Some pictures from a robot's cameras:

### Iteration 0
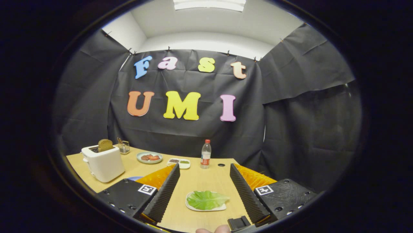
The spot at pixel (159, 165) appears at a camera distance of 584 millimeters.
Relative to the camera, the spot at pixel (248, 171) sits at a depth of 111 millimeters.
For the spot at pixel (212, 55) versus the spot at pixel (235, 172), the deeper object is the spot at pixel (212, 55).

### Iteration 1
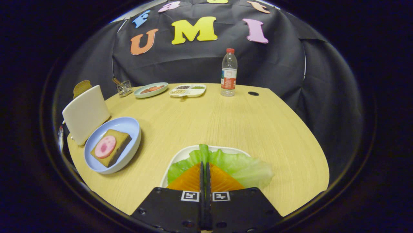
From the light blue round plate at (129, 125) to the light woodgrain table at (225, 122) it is 288 millimeters.
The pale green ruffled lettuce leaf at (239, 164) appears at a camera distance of 145 millimeters.
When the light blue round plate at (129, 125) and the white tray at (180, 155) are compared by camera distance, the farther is the light blue round plate.
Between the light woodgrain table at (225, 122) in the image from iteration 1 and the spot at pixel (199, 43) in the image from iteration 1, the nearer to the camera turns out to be the light woodgrain table at (225, 122) in the image from iteration 1.
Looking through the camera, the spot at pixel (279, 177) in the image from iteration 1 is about 120 millimeters away.

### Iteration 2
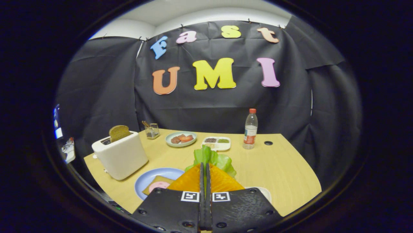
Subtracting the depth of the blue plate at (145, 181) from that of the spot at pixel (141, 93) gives 697 millimeters.
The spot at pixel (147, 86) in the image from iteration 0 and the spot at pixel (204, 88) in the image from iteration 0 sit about 647 millimeters from each other.
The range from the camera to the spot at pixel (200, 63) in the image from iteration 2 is 806 millimeters.

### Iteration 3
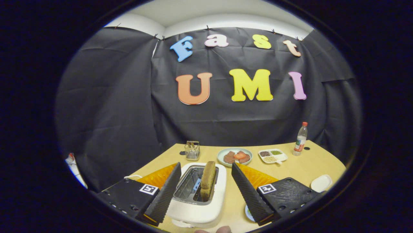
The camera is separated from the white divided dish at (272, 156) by 493 millimeters.

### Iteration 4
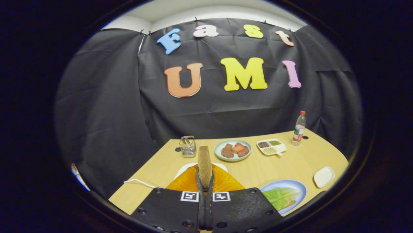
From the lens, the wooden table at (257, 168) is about 372 millimeters away.
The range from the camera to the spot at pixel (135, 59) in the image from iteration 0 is 905 millimeters.
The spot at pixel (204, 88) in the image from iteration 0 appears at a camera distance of 1044 millimeters.
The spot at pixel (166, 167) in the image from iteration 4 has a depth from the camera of 452 millimeters.
